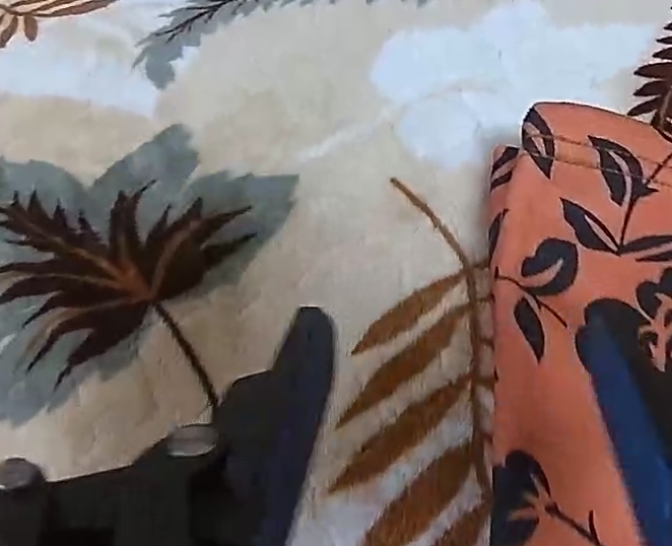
1. Say the depth of point [358, 195]. [inches]
8.9
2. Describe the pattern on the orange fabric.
dark leaves and flowers
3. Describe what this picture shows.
An open gripper with dark and blue fingers is over a cream fabric printed with brown and grey-green leaves, with a folded orange patterned cloth at the right.
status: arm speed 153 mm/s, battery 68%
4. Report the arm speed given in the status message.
The arm speed is 153 mm/s.
5. When you look at this photo, can you tell me which of the two, point [126, 231] or the leaf-print blanket seen at [278, 31], is positioned farther away from the camera that took it?
leaf-print blanket seen at [278, 31]
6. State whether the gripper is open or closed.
The gripper is open.
